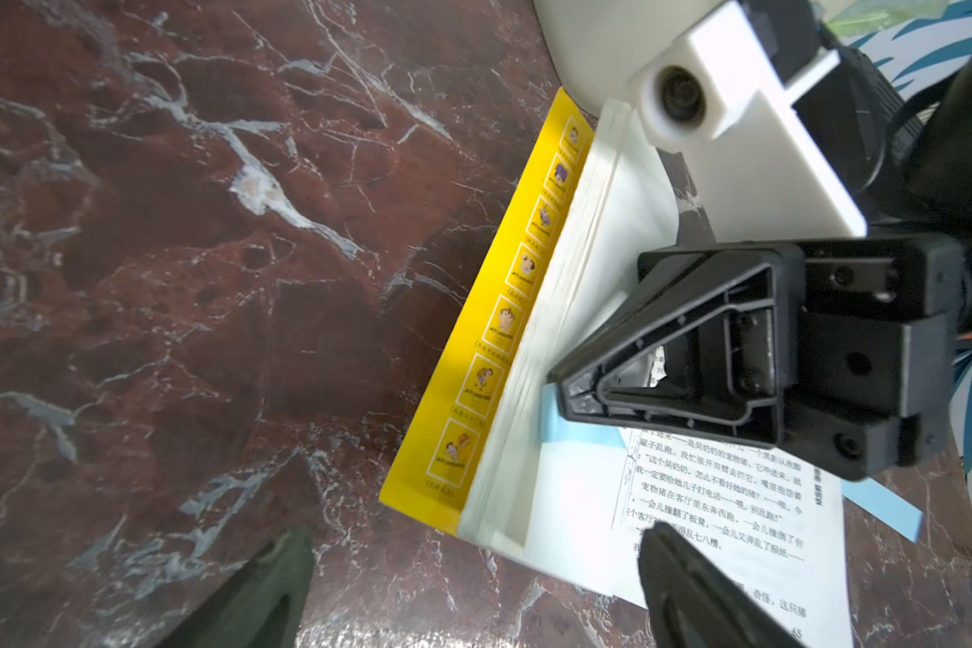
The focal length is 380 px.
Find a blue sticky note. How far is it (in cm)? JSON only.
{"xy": [868, 493], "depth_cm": 38.8}
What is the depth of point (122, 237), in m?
0.160
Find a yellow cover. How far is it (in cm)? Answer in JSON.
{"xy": [429, 479], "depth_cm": 14.1}
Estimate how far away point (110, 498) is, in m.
0.140
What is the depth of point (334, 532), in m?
0.170
